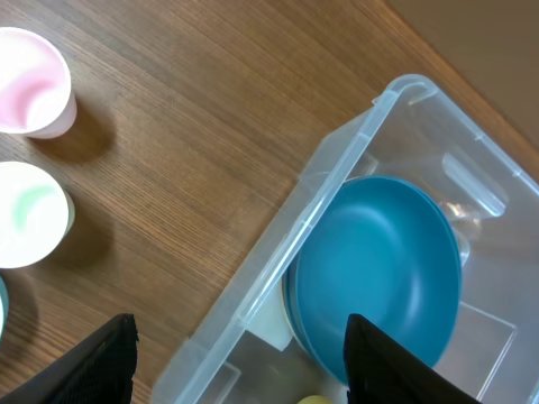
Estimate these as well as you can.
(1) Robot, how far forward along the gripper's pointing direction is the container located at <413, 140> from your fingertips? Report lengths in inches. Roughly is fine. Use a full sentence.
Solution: In the pointing direction, the distance still to close between the jaws and the container located at <413, 140> is 10 inches.
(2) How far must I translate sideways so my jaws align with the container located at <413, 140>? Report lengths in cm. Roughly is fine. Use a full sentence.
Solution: In the left-right direction, the container located at <413, 140> is displaced from the claw by 16 centimetres to the right.
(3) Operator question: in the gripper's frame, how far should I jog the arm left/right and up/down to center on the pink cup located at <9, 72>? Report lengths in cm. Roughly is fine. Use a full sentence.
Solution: To center the pink cup located at <9, 72> on the tool axis, the gripper moves 20 centimetres to the left and 4 centimetres up.
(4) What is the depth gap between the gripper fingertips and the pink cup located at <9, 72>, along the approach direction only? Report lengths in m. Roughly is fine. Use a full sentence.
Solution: Along the gripper's pointing direction, the pink cup located at <9, 72> lies ahead of the fingertips by 0.25 metres.
